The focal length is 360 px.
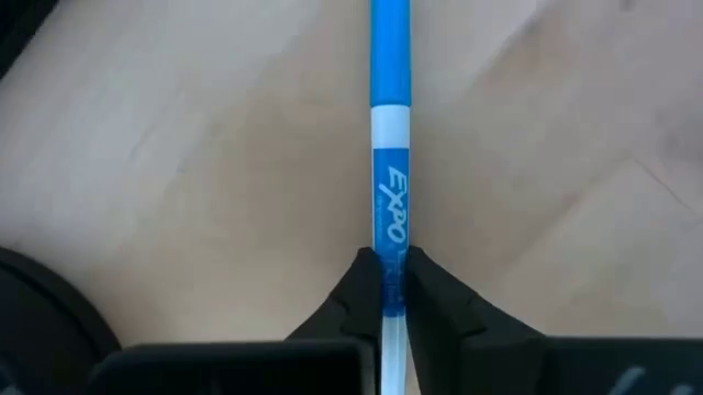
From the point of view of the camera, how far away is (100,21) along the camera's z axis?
0.275 ft

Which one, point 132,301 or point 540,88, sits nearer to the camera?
point 540,88

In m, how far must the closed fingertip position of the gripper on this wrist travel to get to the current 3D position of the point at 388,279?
0.02

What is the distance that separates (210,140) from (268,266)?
0.116 ft

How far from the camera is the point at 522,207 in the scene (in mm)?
85

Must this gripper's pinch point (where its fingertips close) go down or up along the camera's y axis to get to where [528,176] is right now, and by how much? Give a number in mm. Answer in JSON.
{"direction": "up", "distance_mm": 25}

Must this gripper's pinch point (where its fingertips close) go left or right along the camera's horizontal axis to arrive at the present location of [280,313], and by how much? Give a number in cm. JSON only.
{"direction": "left", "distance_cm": 3.0}

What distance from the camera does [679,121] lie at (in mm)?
82

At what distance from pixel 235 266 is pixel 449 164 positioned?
0.06 m

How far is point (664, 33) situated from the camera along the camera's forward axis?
78mm

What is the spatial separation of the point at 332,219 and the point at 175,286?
4.9 centimetres

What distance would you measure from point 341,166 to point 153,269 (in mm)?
60

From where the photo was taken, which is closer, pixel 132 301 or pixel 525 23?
pixel 525 23

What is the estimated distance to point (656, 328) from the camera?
0.09 m

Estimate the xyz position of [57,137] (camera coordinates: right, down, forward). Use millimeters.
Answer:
(-76, -16, 90)

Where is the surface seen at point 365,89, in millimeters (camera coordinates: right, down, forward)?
(2, -26, 82)

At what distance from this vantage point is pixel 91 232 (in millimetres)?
95

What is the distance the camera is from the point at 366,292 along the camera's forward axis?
0.08 metres

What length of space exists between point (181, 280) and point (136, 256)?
0.045 ft

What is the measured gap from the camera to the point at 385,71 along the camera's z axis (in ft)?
0.26

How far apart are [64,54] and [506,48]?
0.10 m

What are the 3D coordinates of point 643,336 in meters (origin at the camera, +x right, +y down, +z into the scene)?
(0.077, 0.036, 0.094)

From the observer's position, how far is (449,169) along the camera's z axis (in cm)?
8.4

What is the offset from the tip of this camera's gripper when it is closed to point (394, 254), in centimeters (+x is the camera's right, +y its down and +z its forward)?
(0.0, -0.6, -2.2)
